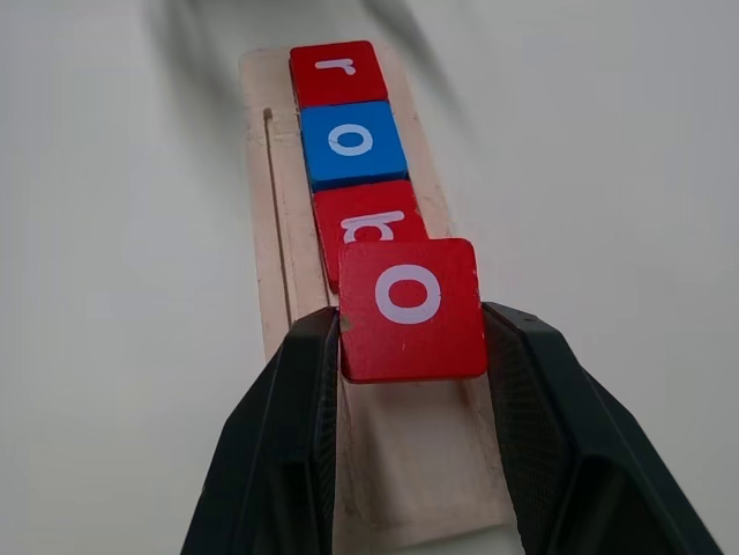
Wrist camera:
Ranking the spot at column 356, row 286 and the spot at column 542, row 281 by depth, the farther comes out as the spot at column 542, row 281.
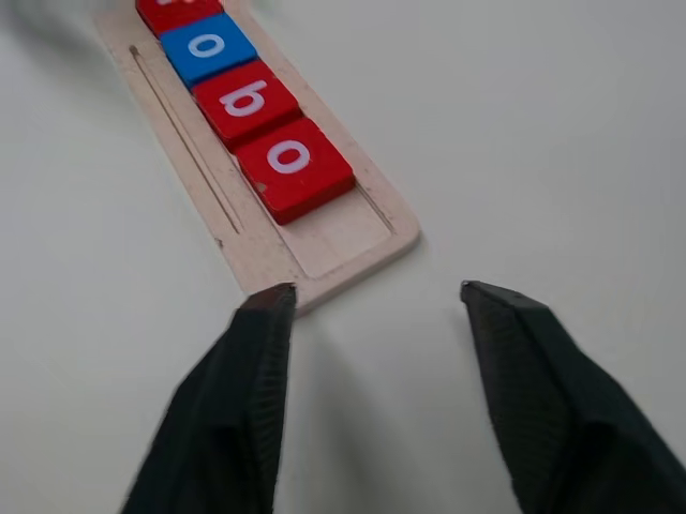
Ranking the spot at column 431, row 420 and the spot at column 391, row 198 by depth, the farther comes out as the spot at column 391, row 198.
